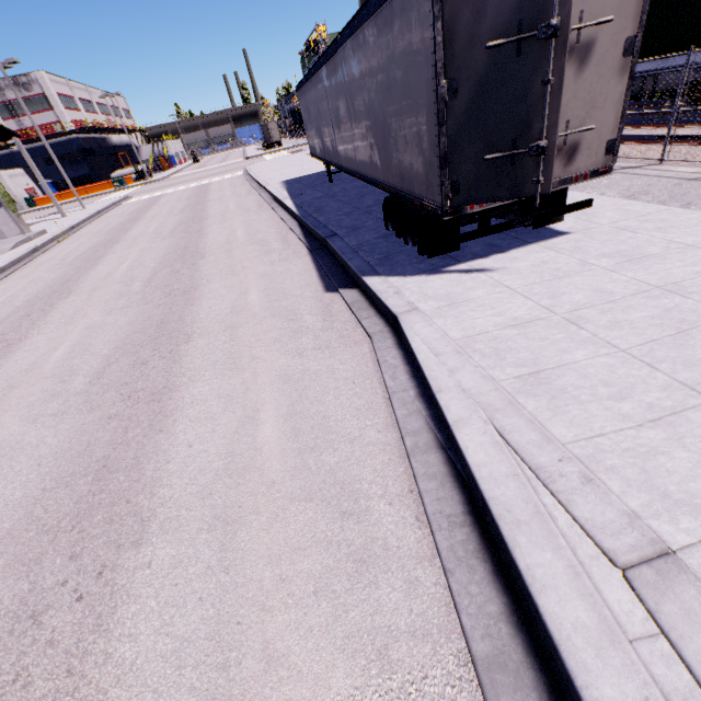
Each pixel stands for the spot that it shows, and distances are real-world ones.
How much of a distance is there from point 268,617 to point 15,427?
4808 mm

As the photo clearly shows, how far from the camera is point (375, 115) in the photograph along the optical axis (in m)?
6.61

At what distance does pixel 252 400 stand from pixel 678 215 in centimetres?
715

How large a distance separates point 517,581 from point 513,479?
623 millimetres

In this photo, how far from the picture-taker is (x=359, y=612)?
7.39 ft

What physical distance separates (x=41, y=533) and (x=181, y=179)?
47.2 meters

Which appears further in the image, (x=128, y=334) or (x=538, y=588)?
(x=128, y=334)

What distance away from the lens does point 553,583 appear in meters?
1.95

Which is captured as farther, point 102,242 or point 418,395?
point 102,242

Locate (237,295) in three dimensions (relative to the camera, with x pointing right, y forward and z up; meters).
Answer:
(-2.35, 7.26, 1.15)

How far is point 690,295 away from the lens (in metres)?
3.86

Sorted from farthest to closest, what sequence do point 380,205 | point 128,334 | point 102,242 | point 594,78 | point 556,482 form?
point 102,242
point 380,205
point 128,334
point 594,78
point 556,482

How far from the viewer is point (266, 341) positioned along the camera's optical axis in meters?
5.43

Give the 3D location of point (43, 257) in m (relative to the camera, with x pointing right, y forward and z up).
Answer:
(-13.59, 15.51, 4.10)

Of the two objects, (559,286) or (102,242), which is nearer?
(559,286)

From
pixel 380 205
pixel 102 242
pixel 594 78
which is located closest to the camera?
pixel 594 78

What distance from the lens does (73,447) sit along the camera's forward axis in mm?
4215

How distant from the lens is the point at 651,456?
8.03ft

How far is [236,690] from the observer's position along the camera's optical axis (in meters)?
2.05

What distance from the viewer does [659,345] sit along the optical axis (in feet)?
10.9

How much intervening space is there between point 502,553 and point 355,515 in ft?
3.54

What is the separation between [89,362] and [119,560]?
172 inches

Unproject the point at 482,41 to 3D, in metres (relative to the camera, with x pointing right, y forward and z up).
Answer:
(1.46, 3.87, 3.41)
